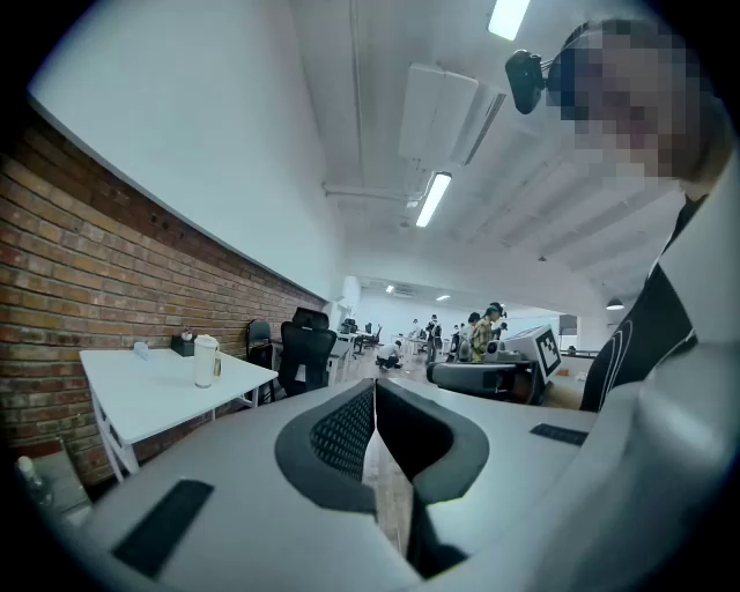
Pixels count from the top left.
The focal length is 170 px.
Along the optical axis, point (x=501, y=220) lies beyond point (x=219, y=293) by 5.8 feet.
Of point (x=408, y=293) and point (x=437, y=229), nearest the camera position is point (x=437, y=229).
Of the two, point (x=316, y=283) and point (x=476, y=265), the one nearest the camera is point (x=316, y=283).
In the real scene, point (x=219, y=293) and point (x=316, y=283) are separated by 5.1 feet, point to point.
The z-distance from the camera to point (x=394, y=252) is 11.9 feet.
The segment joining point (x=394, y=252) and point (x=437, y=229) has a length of 3.4 feet.
